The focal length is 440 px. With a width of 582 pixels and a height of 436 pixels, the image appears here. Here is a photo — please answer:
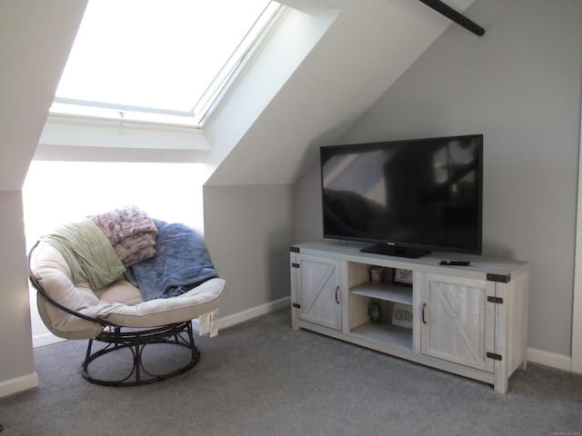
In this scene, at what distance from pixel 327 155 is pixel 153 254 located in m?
1.47

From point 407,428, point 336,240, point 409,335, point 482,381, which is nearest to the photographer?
point 407,428

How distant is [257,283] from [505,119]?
229cm

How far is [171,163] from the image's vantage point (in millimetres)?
3328

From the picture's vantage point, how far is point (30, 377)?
101 inches

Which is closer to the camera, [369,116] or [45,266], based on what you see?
[45,266]

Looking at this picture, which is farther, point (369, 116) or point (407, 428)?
point (369, 116)

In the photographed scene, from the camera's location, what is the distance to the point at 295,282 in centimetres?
340

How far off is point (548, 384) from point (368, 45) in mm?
2262

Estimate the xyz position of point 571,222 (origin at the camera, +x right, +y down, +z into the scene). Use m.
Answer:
(1.66, 0.02, 2.58)

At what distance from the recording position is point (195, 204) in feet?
11.3

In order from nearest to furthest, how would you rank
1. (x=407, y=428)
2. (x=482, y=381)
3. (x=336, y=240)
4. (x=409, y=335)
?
(x=407, y=428)
(x=482, y=381)
(x=409, y=335)
(x=336, y=240)

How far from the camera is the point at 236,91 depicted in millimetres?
2971

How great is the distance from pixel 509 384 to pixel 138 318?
7.05 ft

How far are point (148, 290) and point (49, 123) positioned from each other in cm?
121

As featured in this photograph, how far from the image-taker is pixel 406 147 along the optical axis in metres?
2.84

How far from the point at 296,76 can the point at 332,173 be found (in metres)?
0.85

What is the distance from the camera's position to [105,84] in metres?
2.70

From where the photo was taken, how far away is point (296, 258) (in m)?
3.38

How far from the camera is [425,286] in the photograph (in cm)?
266

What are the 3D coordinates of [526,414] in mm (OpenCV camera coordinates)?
(1190, 997, 2215)

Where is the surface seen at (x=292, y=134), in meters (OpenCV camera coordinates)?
(0.01, -0.63, 3.29)

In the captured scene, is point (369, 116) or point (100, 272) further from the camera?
point (369, 116)
